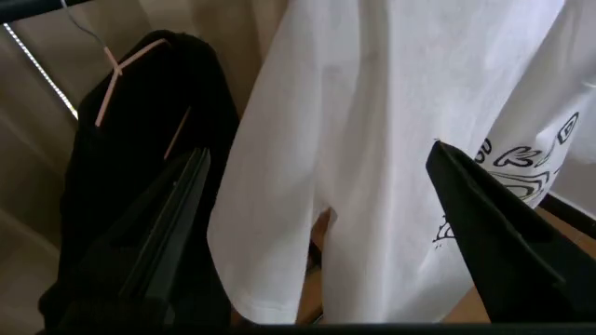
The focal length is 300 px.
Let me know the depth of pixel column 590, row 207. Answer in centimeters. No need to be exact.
116
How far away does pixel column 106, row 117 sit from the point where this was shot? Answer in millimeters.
290
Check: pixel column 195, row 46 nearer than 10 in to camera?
Nope
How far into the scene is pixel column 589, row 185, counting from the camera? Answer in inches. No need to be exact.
45
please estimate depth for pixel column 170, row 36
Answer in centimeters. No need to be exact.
40
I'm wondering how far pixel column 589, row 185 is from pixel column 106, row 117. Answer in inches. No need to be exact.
62
